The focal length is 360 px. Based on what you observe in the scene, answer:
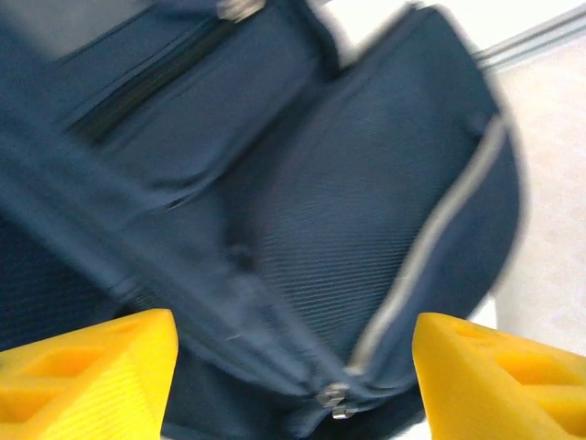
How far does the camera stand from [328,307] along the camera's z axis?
6.60 inches

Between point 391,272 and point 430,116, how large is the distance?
0.352 ft

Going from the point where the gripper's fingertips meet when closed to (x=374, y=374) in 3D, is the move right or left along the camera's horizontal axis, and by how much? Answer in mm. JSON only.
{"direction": "right", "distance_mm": 42}

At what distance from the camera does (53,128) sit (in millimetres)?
115

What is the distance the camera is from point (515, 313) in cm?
58.9

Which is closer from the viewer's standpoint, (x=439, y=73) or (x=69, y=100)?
(x=69, y=100)

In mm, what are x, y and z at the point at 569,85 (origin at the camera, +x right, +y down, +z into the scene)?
(464, -221, 591)

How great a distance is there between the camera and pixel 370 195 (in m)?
0.193

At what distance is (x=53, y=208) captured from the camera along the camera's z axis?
0.387 ft

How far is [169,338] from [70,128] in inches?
3.11

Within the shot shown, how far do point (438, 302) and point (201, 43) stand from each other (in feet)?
0.621

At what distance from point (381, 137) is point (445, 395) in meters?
0.152

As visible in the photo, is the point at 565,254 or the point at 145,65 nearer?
the point at 145,65

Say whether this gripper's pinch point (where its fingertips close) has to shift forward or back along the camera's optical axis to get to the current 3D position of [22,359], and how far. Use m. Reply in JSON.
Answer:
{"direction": "back", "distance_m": 0.029}

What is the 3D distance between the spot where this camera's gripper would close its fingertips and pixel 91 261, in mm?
83

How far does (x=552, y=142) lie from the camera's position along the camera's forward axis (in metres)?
0.594

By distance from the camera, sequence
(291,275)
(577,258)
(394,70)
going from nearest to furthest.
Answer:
(291,275) < (394,70) < (577,258)

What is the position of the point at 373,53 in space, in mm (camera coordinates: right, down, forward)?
(46, -94, 203)

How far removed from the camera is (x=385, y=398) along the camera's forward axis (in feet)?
0.749

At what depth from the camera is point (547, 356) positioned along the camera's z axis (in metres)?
0.069

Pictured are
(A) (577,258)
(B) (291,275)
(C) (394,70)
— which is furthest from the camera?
(A) (577,258)

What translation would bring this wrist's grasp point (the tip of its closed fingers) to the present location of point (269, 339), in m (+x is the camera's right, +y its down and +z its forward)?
(-0.011, 0.025, 0.066)

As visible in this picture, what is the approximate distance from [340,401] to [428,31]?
23.4cm

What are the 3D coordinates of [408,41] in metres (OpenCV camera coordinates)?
(0.073, -0.110, 0.222)

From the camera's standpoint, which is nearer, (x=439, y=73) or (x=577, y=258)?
(x=439, y=73)

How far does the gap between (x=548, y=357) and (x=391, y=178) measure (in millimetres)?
146

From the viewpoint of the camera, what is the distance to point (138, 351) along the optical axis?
0.074 m
